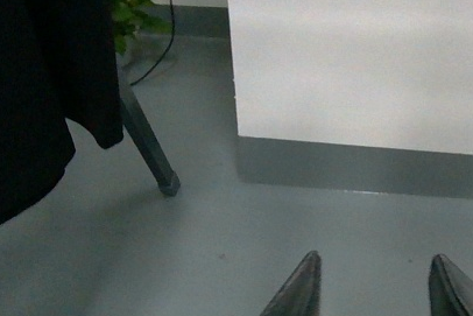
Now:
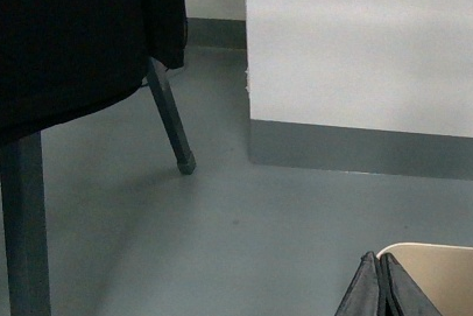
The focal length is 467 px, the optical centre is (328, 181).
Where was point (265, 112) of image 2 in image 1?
[254, 128]
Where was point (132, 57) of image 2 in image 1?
[44, 148]
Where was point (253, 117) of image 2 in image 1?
[241, 133]
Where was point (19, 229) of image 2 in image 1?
out of view
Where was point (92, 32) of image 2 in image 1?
out of view
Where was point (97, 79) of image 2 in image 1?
out of view
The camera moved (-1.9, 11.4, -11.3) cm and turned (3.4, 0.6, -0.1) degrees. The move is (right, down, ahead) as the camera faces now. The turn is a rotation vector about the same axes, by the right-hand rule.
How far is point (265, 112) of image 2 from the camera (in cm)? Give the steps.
Same point in image 1: (254, 128)
Lens distortion: small
Without the rotation = (254, 128) rotated by (-3.4, -0.6, 0.1) degrees = (249, 156)
Shift in y = 156 − 112 = 44 px
Pixels from centre = 156 − 181 = -25 px
Depth = (focal length × move down − pixels from centre × move ahead) / shift = (467 × 11.4 − (-25) × (-11.3)) / 44 = (5323.8 − 282.5) / 44 = 5041.3 / 44 = 114.6 cm
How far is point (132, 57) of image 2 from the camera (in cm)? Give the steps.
Same point in image 1: (44, 148)
Lens distortion: small
Without the rotation = (44, 148) rotated by (-3.4, -0.6, 0.1) degrees = (38, 175)
Shift in y = 175 − 57 = 118 px
Pixels from centre = 175 − 181 = -6 px
Depth = (focal length × move down − pixels from centre × move ahead) / shift = (467 × 11.4 − (-6) × (-11.3)) / 118 = (5323.8 − 67.8) / 118 = 5256 / 118 = 44.5 cm
